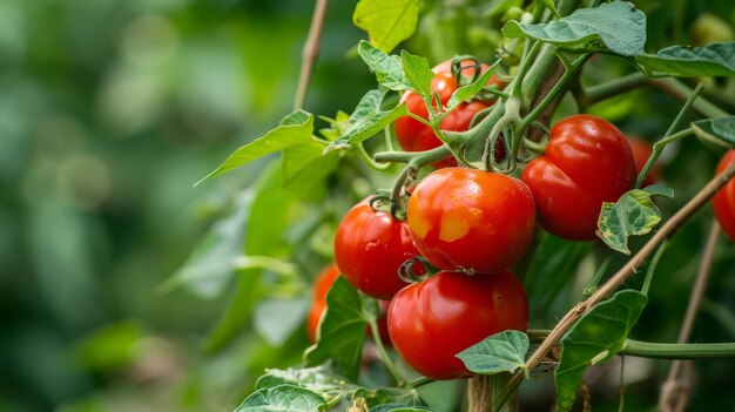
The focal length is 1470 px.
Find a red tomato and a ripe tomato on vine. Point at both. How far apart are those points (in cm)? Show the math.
Red tomato: pixel (453, 318), depth: about 74.1 cm
Ripe tomato on vine: pixel (579, 175), depth: about 72.5 cm
Difference across the image: about 9.5 cm
Depth difference = 74.1 - 72.5 = 1.6 cm
Straight-line distance = sqrt(difference across the image^2 + depth difference^2) = sqrt(9.5^2 + 1.6^2) = 9.6 cm
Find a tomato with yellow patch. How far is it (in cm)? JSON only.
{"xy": [471, 220], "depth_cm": 71.3}
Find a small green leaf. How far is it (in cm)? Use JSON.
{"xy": [270, 142], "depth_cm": 77.9}
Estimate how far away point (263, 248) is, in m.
1.100
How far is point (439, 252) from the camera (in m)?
0.723
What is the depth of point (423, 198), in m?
0.724
